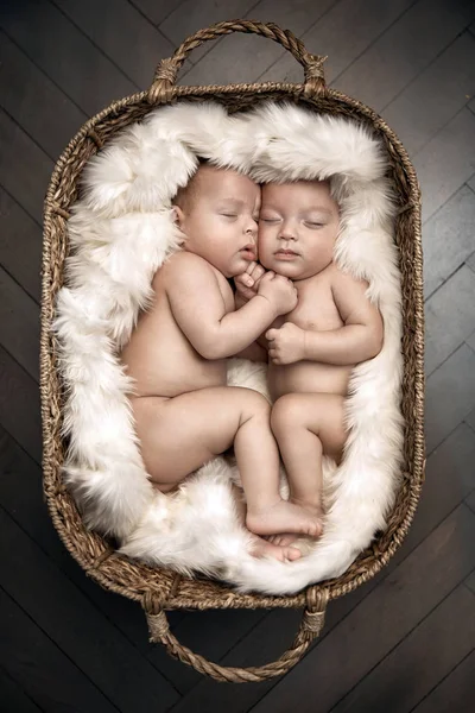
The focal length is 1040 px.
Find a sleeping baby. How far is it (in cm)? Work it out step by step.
Pixel: (203, 349)
Edge pixels: (200, 168), (253, 553)
Apparent size = √((253 − 200)² + (553 − 168)²) = 389 px
Actual size ≈ 49.5 cm
Depth = focal length × actual size / apparent size = 1040 × 49.5 / 389 = 132.3 cm
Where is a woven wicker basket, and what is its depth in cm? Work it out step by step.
Pixel: (55, 253)
Edge pixels: (216, 676), (235, 20)
Apparent size = √((235 − 216)² + (676 − 20)²) = 656 px
Actual size ≈ 80.5 cm
Depth = focal length × actual size / apparent size = 1040 × 80.5 / 656 = 127.6 cm
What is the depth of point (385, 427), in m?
1.309
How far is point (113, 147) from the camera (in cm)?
132.8
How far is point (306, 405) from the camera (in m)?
1.321
